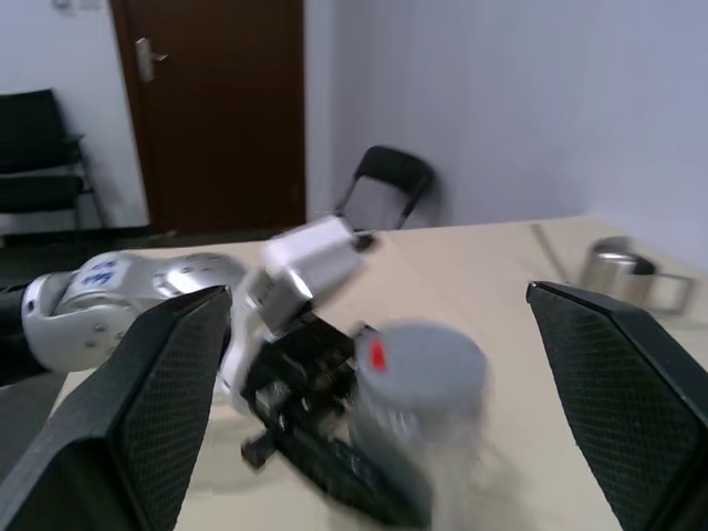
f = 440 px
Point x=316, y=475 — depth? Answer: 19.1 cm
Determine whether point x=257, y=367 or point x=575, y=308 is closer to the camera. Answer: point x=575, y=308
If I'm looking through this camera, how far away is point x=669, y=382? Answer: 6.1 cm
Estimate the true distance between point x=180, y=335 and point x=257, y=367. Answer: 15.7 cm
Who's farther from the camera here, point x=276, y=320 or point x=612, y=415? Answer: point x=276, y=320
